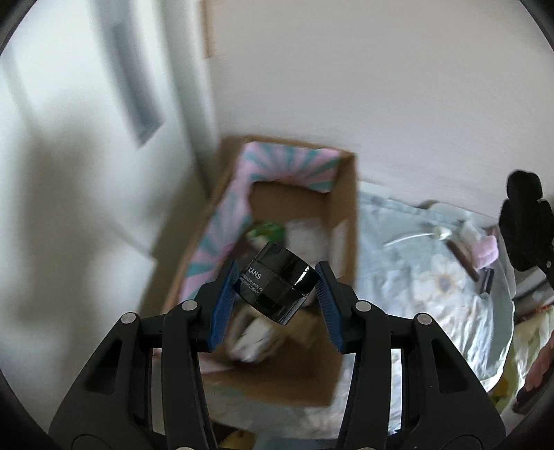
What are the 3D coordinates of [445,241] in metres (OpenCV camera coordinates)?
(0.355, 0.035, 0.343)

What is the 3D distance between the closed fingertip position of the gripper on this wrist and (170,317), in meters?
0.07

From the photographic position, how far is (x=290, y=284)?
0.10 metres

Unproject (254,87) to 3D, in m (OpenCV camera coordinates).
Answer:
(-0.028, -0.178, 0.234)

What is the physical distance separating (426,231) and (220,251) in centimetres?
38.3

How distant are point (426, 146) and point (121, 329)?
0.39 m

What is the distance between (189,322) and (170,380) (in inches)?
1.09

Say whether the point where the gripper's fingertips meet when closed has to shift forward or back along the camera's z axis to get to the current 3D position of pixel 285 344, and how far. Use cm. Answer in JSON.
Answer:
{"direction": "forward", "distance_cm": 12.2}

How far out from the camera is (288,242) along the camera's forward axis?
324 millimetres

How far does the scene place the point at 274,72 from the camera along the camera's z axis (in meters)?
0.21

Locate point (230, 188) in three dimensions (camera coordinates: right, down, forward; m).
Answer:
(-0.061, -0.049, 0.278)

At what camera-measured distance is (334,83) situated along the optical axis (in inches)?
8.54

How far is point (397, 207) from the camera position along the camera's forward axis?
1.199 ft

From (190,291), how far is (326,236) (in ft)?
0.70

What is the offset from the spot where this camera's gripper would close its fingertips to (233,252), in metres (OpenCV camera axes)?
(-0.063, 0.006, 0.179)

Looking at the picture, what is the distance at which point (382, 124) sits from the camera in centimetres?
24.9

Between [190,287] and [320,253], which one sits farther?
[320,253]

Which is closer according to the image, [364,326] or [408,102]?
[364,326]

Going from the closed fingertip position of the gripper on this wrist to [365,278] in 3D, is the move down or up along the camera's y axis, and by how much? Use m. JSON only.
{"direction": "down", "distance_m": 0.049}

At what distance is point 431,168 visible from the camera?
0.943 ft

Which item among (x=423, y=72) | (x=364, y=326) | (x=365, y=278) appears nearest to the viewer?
(x=364, y=326)

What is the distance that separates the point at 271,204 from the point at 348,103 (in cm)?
21.1

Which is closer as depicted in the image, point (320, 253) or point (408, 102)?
point (408, 102)

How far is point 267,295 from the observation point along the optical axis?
0.10 meters

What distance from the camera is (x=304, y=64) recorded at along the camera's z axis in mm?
201

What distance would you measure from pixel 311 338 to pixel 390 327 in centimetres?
21.5

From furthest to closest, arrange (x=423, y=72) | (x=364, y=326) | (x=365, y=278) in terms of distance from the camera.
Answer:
(x=365, y=278), (x=423, y=72), (x=364, y=326)
